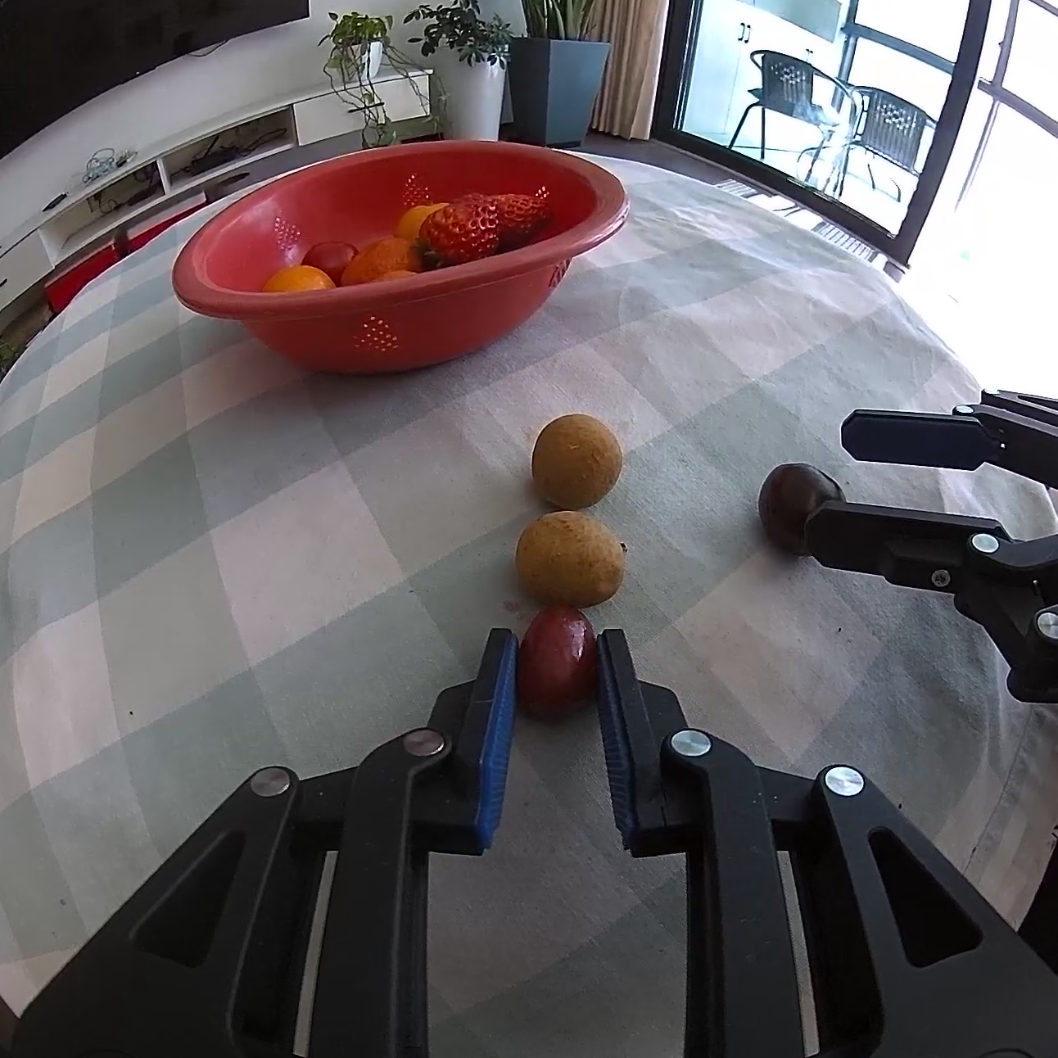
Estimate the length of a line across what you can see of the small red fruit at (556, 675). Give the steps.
Physical span ≈ 2.7 cm
Endpoints: (554, 717), (560, 606)
Apparent span = √((560 − 554)² + (717 − 606)²) = 111 px
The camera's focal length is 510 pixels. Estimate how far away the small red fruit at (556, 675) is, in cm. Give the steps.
Depth = focal length × physical span ÷ apparent span = 510 × 2.7 ÷ 111 = 12.4 cm
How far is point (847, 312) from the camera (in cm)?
24.7
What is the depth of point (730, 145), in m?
2.01
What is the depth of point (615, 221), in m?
0.16
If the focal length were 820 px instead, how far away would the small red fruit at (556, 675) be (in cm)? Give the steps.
Depth = focal length × physical span ÷ apparent span = 820 × 2.7 ÷ 111 = 19.9 cm
